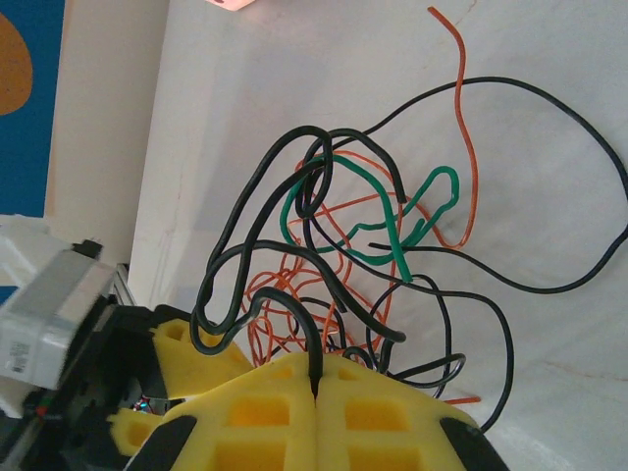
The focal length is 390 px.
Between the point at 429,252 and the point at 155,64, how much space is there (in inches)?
26.84

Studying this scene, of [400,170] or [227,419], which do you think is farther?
[400,170]

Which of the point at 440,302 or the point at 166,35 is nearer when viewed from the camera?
the point at 440,302

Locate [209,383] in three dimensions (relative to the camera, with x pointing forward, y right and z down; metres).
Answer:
(0.222, -0.059, 0.085)

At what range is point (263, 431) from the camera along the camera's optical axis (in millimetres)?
60

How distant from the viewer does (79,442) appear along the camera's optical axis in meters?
0.163

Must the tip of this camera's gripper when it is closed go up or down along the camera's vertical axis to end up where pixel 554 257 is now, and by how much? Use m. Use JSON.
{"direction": "up", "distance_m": 0.026}

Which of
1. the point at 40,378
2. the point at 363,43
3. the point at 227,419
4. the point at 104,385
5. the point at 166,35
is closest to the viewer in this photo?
the point at 227,419

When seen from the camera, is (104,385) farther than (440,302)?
Yes

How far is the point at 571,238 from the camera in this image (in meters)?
0.128

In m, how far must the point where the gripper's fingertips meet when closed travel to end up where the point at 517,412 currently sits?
0.090

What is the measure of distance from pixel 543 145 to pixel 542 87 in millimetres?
22

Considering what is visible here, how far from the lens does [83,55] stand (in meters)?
0.618

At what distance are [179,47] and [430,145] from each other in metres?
0.467

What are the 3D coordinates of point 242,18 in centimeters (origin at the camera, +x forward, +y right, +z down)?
(35.8, -6.5, -20.3)

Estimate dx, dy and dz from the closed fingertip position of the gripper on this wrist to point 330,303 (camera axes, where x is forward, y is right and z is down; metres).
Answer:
(0.132, 0.009, 0.006)

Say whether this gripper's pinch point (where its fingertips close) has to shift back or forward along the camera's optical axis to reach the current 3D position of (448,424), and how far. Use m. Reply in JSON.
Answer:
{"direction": "back", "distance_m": 0.032}

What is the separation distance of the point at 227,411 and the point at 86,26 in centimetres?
74.0

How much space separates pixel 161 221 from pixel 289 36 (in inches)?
12.82

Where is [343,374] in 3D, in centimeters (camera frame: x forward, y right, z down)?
(8.1, 0.7, 2.9)

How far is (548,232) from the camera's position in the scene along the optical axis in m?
0.134

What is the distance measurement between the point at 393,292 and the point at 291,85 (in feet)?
0.565

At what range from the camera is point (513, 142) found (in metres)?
0.146

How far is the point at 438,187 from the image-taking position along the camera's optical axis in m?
0.172

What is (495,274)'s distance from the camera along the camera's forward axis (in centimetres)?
14.7

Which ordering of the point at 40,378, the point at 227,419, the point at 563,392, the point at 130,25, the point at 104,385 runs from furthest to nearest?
the point at 130,25 → the point at 104,385 → the point at 40,378 → the point at 563,392 → the point at 227,419

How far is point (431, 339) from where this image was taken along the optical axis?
169 mm
